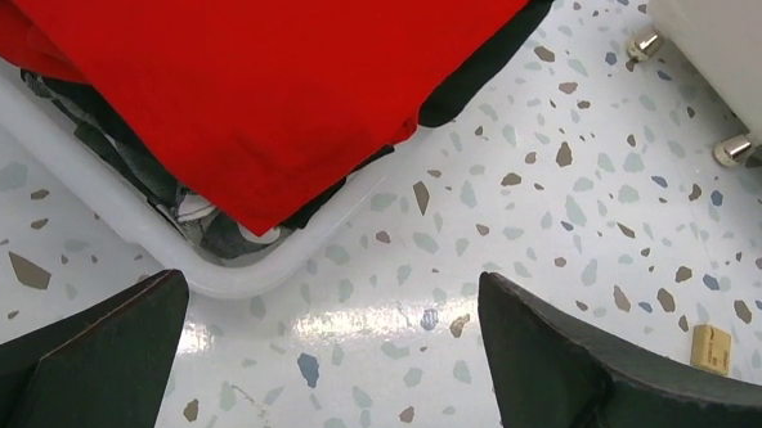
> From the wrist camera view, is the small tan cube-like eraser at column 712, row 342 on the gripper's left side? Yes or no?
no
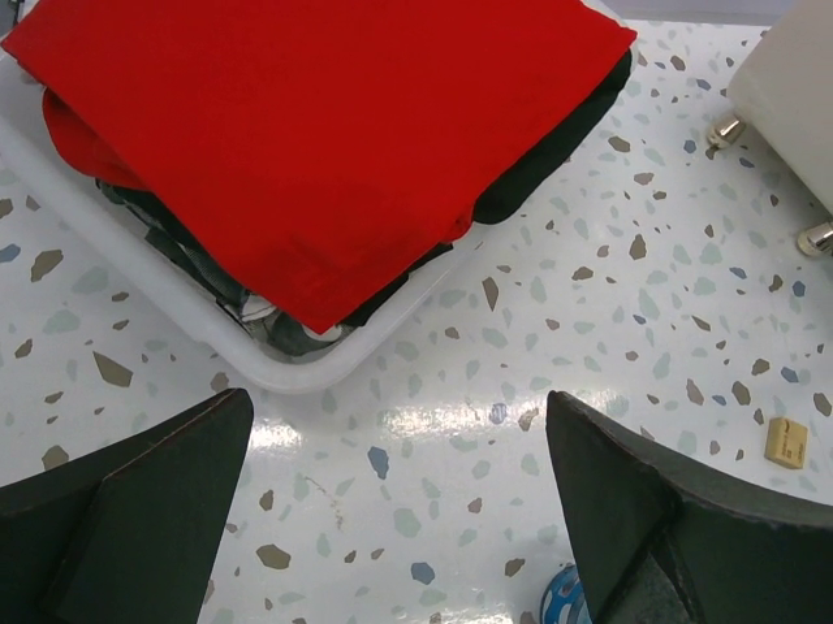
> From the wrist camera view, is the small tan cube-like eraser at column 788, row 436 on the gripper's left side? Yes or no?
no
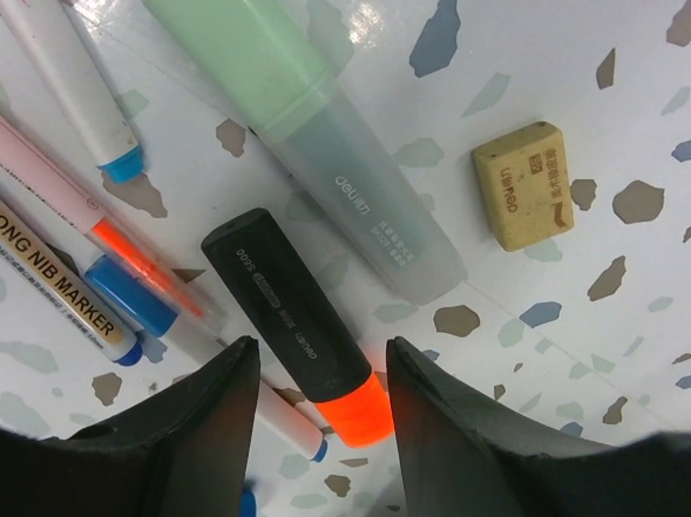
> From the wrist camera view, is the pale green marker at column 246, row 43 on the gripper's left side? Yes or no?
yes
